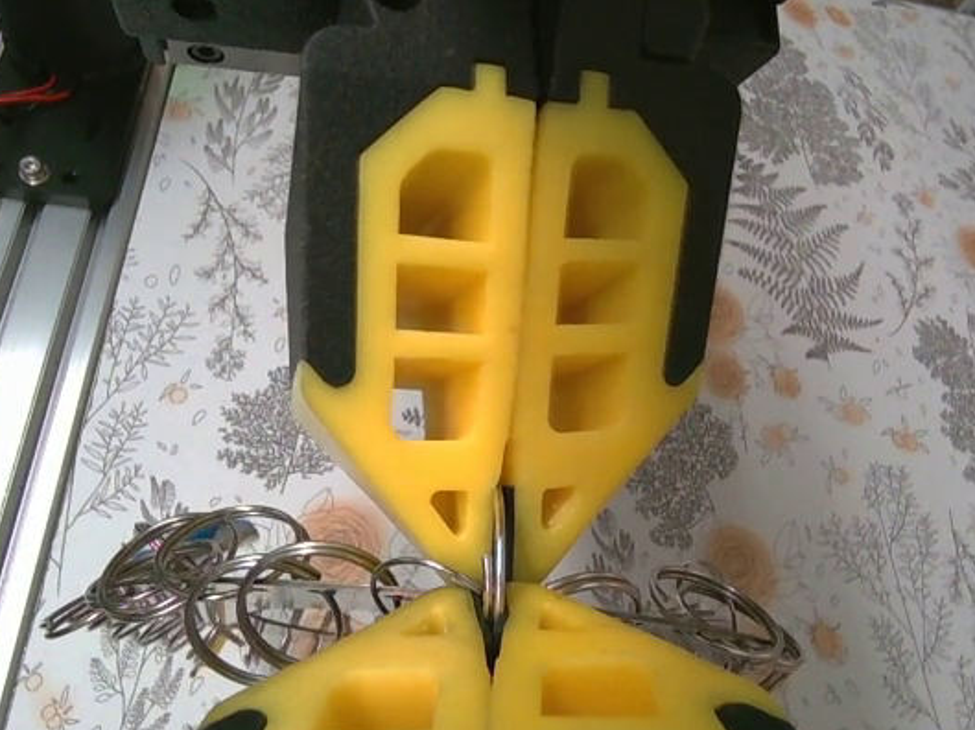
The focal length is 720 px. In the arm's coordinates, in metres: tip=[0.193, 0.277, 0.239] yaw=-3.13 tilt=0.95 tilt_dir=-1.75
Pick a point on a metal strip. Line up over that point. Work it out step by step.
Metal strip: at (13, 609)
Going straight down, the gripper lands at: (337, 696)
Error right in the image ≈ -0.126 m
Error up in the image ≈ 0.030 m
Image right, in the arm's axes = (cos(yaw), sin(yaw)) = (cos(-3.13), sin(-3.13)) = (-1.000, -0.012)
Image up, in the arm's axes = (-sin(yaw), cos(yaw)) = (0.012, -1.000)
Move = error right × image right + error up × image up = -0.126 × (-1.000, -0.012) + 0.030 × (0.012, -1.000) = (0.126, -0.028) m
Goal = tip + move = (0.193, 0.277) + (0.126, -0.028) = (0.319, 0.249) m
Distance to move = √(0.126² + (-0.028)²) = 0.129 m
Lined up before moving (within 0.02 m)? 0.129 ≥ 0.02, so no
